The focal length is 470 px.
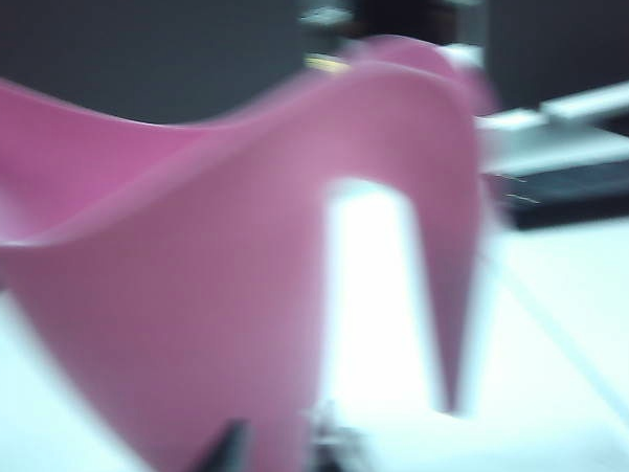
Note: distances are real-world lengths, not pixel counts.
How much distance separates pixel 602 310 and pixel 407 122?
0.26 meters

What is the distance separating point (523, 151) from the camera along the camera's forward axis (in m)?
0.58

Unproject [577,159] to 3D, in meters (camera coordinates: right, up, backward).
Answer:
(0.292, 0.085, -0.527)

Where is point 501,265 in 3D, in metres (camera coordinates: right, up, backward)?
(0.153, -0.024, -0.387)

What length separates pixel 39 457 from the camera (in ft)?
1.02

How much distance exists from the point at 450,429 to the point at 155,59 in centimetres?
49.9

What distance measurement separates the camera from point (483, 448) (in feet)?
0.82

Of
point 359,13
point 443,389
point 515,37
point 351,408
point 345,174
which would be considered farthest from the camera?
point 359,13

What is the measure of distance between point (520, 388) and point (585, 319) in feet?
0.25

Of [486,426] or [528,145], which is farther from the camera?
[528,145]

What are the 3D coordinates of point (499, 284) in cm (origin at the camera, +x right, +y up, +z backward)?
(14.4, -3.7, -36.8)

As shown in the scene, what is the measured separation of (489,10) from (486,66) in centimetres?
6.4

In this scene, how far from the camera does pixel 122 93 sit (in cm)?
56.8

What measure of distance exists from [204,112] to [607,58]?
0.52 metres

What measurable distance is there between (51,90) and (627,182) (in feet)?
1.98

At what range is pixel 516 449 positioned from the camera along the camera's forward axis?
24.5 cm

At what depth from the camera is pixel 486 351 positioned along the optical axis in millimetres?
310

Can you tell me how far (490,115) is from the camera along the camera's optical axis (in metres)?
0.64

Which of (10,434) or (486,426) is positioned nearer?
(486,426)

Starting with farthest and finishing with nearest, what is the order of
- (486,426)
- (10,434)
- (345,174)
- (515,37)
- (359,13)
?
(359,13)
(515,37)
(10,434)
(486,426)
(345,174)

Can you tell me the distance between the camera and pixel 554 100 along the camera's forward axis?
0.64 m

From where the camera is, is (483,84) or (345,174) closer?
(345,174)

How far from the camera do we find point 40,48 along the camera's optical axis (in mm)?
538
